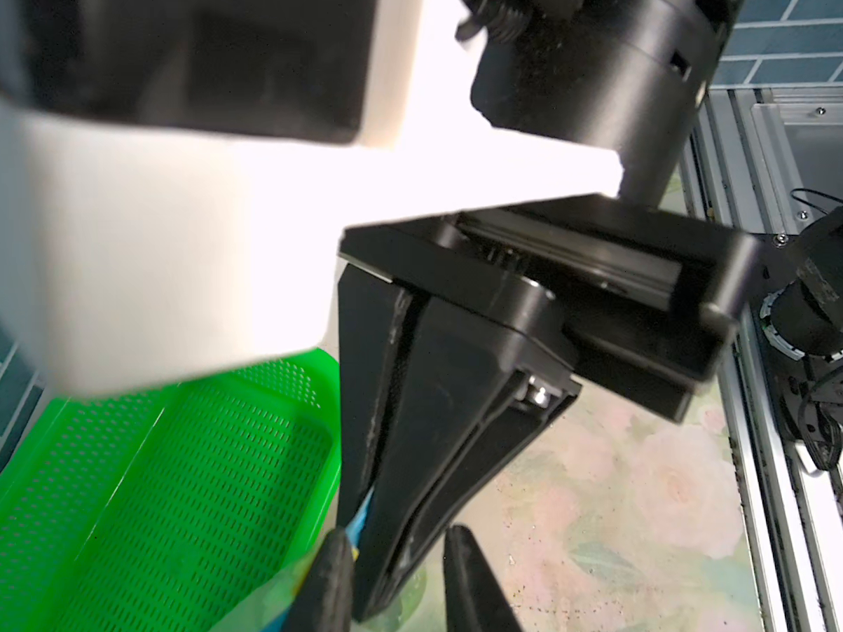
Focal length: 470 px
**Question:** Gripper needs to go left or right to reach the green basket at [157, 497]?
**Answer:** left

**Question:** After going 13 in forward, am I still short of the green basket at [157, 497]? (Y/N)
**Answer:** N

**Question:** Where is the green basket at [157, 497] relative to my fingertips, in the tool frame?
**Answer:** left by 8.8 in; down by 11.5 in; forward by 9.5 in

